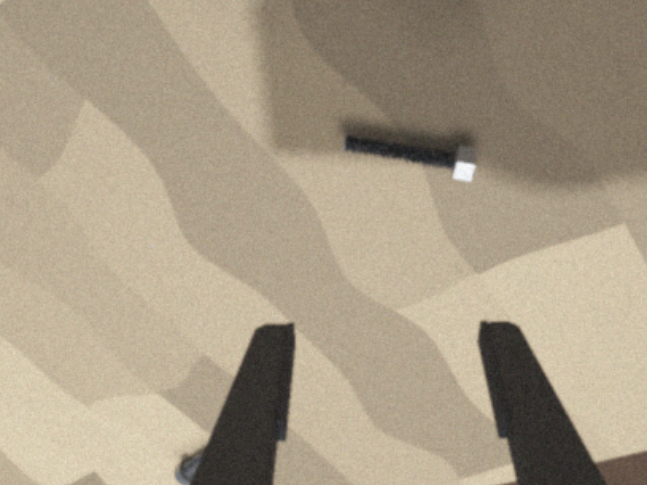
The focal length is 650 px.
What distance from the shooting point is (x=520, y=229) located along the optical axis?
0.202 m

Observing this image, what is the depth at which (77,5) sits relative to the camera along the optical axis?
17.9 cm

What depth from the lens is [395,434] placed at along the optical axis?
0.281 m

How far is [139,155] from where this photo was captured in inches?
8.14

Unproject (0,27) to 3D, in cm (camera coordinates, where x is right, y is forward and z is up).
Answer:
(-8.9, 18.7, 5.9)

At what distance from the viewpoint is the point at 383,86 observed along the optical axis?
0.587 feet

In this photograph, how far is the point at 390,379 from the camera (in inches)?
10.15

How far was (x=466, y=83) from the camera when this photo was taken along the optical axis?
17.4 centimetres

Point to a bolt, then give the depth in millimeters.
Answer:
[418, 155], 184 millimeters

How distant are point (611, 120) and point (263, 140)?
0.100 m

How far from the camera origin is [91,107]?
198mm

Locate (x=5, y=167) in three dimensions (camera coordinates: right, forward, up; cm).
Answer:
(-10.3, 21.8, 2.4)
